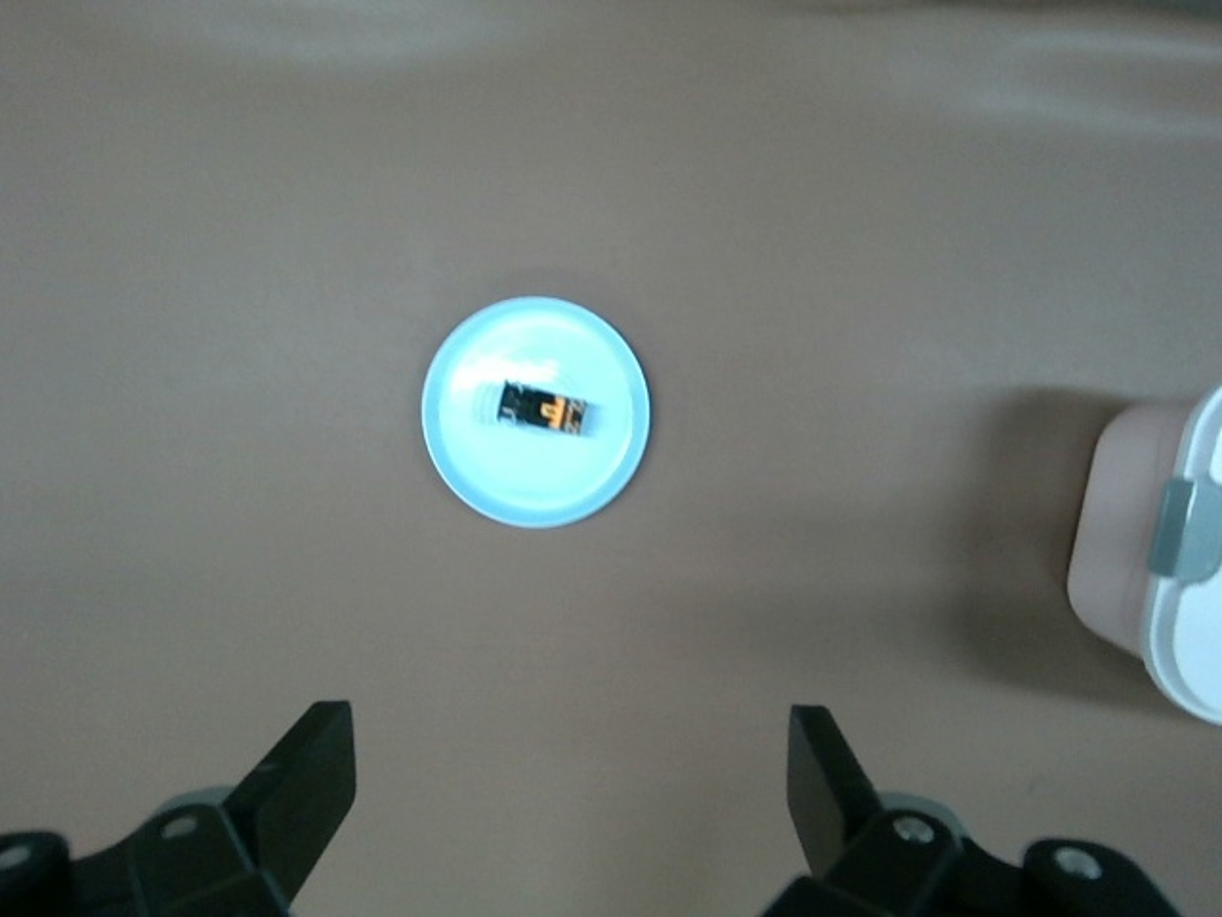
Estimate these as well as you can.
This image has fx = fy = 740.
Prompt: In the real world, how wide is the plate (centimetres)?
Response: 18.9 cm

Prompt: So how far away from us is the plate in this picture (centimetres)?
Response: 62.2 cm

